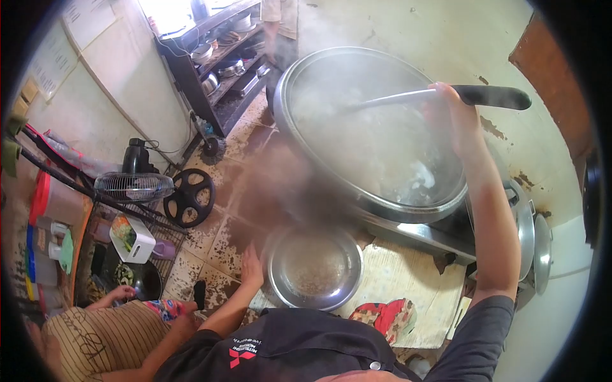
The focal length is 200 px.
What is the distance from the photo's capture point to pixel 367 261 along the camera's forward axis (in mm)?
545

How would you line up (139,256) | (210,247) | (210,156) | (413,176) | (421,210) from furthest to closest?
(210,156), (210,247), (139,256), (413,176), (421,210)

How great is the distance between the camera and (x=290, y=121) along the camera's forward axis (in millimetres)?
309

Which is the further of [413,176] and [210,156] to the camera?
[210,156]

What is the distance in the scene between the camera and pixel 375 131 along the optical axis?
427 mm

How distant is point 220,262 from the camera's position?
130.5cm

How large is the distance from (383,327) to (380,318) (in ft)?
0.100

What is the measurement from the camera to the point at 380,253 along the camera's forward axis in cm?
55.2

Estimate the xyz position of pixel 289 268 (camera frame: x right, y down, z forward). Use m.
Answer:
(-0.025, 0.197, 0.533)

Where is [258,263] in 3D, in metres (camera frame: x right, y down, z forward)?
(-0.112, 0.180, 0.518)

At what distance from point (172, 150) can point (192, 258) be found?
87.8cm

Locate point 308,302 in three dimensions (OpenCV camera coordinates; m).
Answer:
(0.026, 0.279, 0.478)

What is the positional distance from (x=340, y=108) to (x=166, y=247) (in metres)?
1.477

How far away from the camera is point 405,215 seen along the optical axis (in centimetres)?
27.5

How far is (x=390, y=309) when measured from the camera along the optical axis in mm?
481

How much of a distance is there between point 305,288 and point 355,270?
0.146 metres

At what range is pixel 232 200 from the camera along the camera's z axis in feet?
4.985

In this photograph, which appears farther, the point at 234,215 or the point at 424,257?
the point at 234,215

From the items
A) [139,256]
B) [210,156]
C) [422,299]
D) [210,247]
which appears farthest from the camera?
[210,156]

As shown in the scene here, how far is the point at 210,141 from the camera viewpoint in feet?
5.119

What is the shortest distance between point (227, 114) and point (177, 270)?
4.579 feet

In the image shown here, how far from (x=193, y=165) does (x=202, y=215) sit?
18.61 inches
